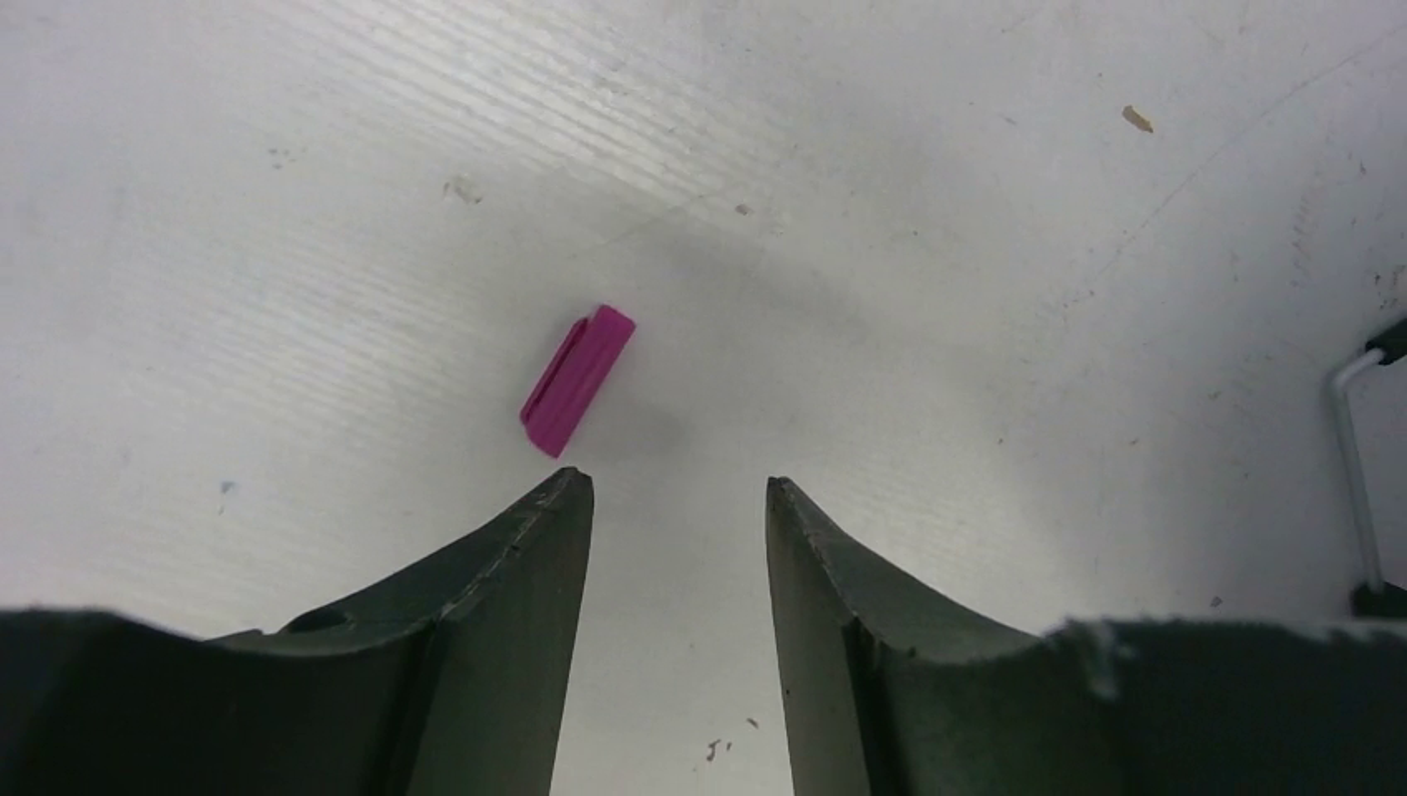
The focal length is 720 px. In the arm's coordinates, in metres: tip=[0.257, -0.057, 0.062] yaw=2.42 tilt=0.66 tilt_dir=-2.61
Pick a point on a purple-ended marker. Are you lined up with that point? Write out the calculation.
Purple-ended marker: pixel (598, 335)
Where the gripper would land if it went straight down: (636, 417)
Gap right in the image ≈ -0.010 m
Gap up in the image ≈ 0.023 m
Image right, in the arm's axes = (cos(yaw), sin(yaw)) = (cos(2.42), sin(2.42)) = (-0.751, 0.661)
Image up, in the arm's axes = (-sin(yaw), cos(yaw)) = (-0.661, -0.751)
Move = gap right × image right + gap up × image up = -0.010 × (-0.751, 0.661) + 0.023 × (-0.661, -0.751) = (-0.008, -0.024) m
New position = tip + move = (0.257, -0.057) + (-0.008, -0.024) = (0.249, -0.081) m
Distance to move = √((-0.008)² + (-0.024)²) = 0.025 m
Lined up (within 0.02 m)? 0.025 ≥ 0.02, so no
